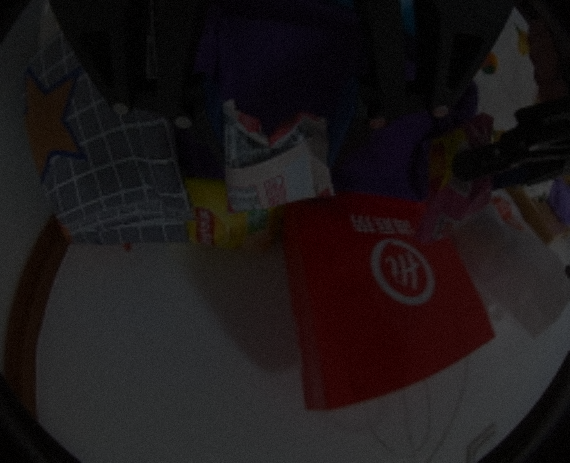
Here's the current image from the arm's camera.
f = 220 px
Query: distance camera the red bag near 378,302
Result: Judging by eye, the red bag near 378,302 is 17.1 cm from the camera.
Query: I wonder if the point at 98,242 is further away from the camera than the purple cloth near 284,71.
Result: Yes
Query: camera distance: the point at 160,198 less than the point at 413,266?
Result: No
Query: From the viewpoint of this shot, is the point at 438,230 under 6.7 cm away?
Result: No
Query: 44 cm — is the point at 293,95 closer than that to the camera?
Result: Yes
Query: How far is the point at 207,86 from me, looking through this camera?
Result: Judging by eye, the point at 207,86 is 6.6 cm from the camera.
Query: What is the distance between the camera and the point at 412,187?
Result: The point at 412,187 sits 28.9 cm from the camera.
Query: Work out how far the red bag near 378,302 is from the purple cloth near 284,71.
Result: The distance separating the red bag near 378,302 and the purple cloth near 284,71 is roughly 24.5 cm.
